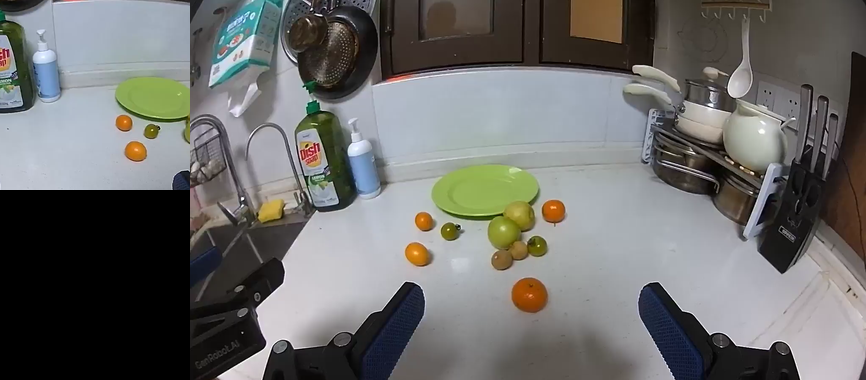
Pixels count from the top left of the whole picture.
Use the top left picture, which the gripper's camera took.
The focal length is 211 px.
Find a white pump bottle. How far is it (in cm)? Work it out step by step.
Position in the image: (46, 71)
Edge pixels: (33, 67), (57, 64)
Apparent span = sqrt((57 - 33)^2 + (67 - 64)^2) = 24 px
Real span ≈ 6.0 cm
Distance = focal length * real span / apparent span = 211 * 6.0 / 24 = 52.8 cm
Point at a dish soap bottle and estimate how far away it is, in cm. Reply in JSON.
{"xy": [6, 64], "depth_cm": 44.0}
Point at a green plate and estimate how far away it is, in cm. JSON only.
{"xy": [156, 99], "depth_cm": 52.6}
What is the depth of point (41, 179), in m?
0.326
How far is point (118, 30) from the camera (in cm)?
55.0
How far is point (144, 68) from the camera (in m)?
0.603
